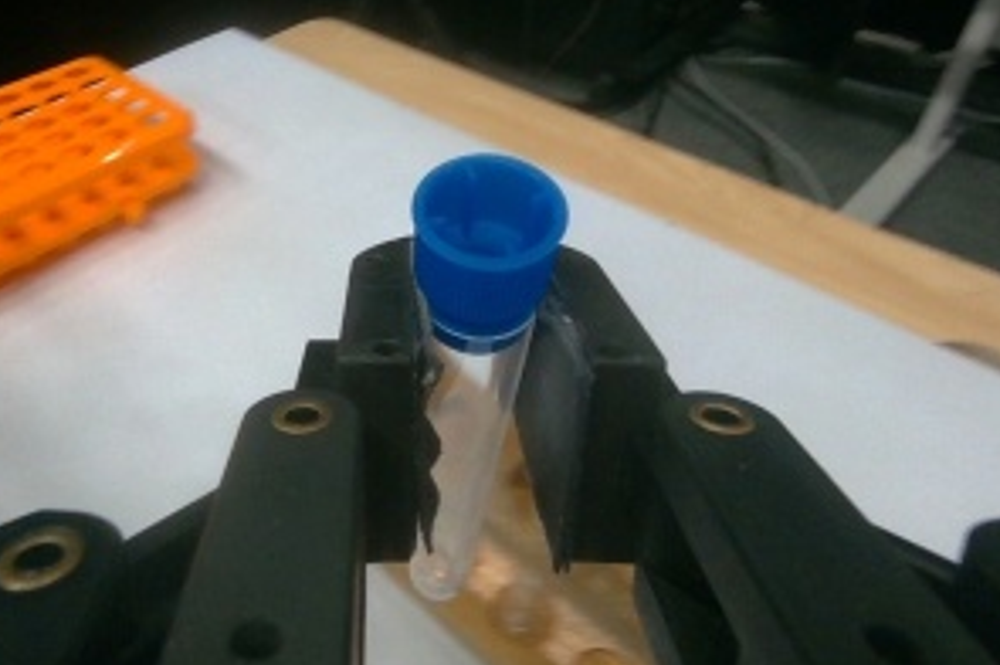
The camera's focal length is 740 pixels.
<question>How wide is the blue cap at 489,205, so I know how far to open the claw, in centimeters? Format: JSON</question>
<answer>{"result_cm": 1.3}</answer>
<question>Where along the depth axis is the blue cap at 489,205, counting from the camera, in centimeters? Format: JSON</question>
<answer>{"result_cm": 7.1}</answer>
